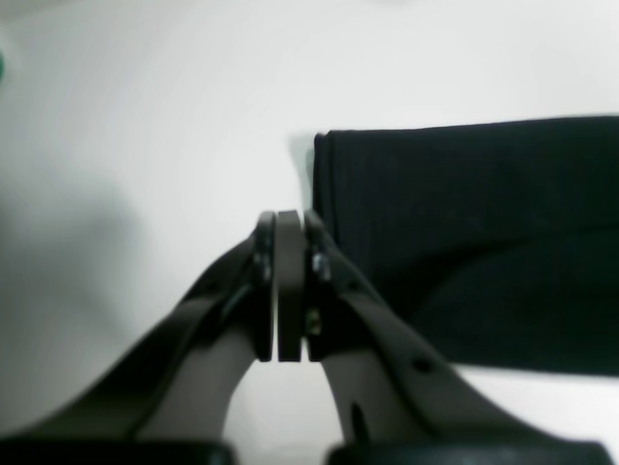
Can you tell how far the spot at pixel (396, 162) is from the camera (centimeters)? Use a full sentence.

The spot at pixel (396, 162) lies at roughly 25.0 cm from the camera.

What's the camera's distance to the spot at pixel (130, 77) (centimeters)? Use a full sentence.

The distance from the camera to the spot at pixel (130, 77) is 27.2 cm.

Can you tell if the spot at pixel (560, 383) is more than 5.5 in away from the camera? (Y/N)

Y.

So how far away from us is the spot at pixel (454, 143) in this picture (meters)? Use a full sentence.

Measured from the camera, the spot at pixel (454, 143) is 0.248 m away.

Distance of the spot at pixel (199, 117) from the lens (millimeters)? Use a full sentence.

The depth of the spot at pixel (199, 117) is 266 mm.

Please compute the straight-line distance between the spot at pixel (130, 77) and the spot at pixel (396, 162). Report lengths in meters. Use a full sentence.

The actual distance between the spot at pixel (130, 77) and the spot at pixel (396, 162) is close to 0.218 m.

